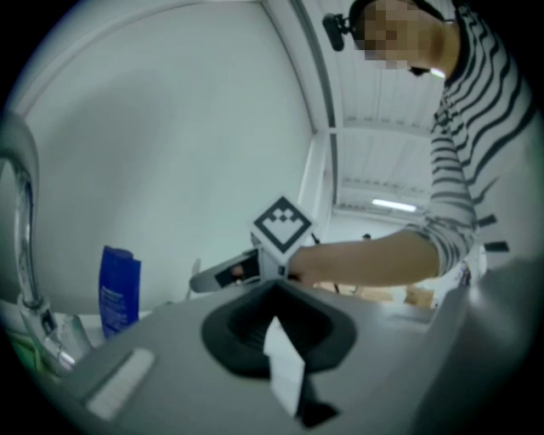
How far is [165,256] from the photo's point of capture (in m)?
0.299

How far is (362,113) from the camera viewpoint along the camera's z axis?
1235 mm

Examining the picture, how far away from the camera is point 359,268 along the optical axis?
134 mm

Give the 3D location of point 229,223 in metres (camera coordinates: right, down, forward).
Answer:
(-0.182, 0.022, 0.528)

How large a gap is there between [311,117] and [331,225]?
335.2 cm

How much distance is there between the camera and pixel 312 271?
15.5cm

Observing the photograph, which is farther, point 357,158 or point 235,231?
point 357,158

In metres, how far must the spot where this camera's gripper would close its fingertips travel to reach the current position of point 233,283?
0.080

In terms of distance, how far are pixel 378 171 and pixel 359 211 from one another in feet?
5.753

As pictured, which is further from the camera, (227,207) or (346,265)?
(227,207)

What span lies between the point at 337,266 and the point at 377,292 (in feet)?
7.407

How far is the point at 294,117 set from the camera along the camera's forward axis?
0.958m

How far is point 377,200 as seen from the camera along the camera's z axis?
2663mm

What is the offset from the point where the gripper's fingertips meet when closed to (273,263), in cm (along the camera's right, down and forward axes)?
(-0.7, -0.2, 2.7)

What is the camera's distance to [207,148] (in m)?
0.371

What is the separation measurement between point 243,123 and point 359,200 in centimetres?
402.4

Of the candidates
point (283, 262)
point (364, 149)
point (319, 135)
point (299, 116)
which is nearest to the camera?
point (283, 262)

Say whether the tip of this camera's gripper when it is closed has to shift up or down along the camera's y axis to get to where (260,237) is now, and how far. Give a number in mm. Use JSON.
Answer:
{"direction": "up", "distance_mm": 32}

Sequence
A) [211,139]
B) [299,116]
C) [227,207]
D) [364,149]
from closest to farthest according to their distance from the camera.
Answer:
[211,139] < [227,207] < [299,116] < [364,149]

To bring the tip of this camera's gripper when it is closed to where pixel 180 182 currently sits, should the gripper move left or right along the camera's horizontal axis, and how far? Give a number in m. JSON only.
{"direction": "left", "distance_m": 0.274}

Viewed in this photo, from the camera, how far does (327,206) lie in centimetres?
223.5

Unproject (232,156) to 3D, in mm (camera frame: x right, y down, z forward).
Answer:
(-163, -248, 476)

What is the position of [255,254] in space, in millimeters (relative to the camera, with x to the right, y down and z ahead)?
(-21, 44, 150)

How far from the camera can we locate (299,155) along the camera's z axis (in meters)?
1.185

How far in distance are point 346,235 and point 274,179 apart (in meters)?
3.787

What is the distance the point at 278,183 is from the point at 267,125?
0.378 m

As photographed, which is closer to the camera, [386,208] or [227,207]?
[227,207]
